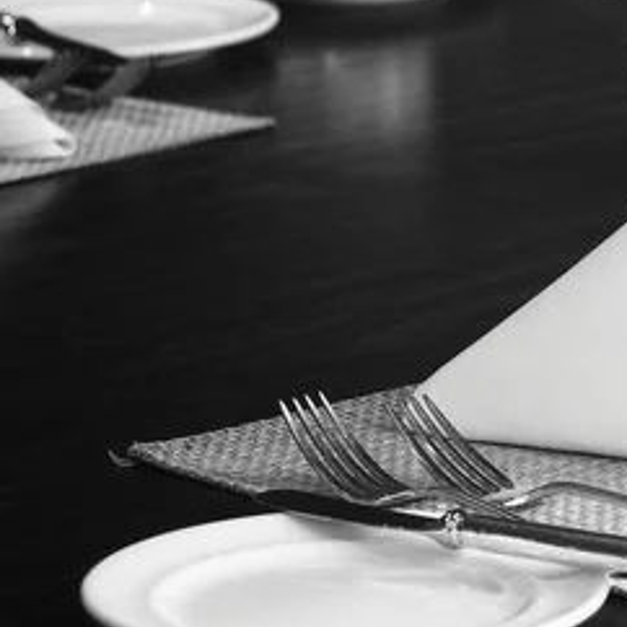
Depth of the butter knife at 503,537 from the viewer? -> Around 1.39 m.
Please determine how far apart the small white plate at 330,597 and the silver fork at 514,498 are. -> Around 0.09 m.
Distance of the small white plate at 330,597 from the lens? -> Around 1.37 m.
